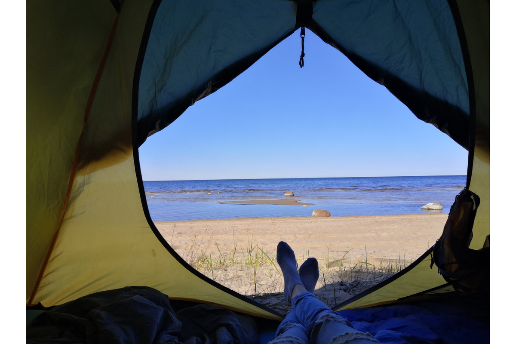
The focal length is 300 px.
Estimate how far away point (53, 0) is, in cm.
89.3
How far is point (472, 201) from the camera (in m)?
0.918
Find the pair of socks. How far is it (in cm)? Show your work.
Pixel: (292, 272)
Edges: (278, 243), (312, 293)
Apparent size = sqrt((312 - 278)^2 + (293 - 243)^2) = 60 px
Physical size ≈ 23.0 cm
Distance from the camera = focal length * physical size / apparent size = 300 * 23.0 / 60 = 115.0 cm
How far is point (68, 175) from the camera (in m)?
0.962
